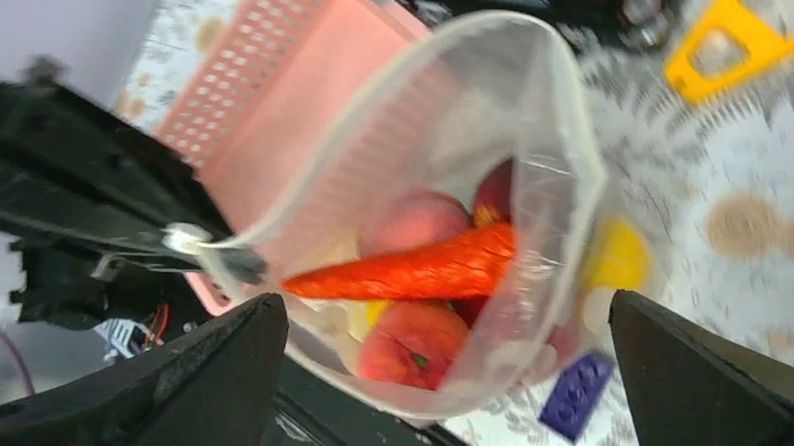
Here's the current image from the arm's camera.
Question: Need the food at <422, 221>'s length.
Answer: 5.9 centimeters

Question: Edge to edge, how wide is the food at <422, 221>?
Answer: 2.8 centimeters

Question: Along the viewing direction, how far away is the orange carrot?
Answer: 28.7 centimeters

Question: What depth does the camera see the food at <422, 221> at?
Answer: 31.1 centimeters

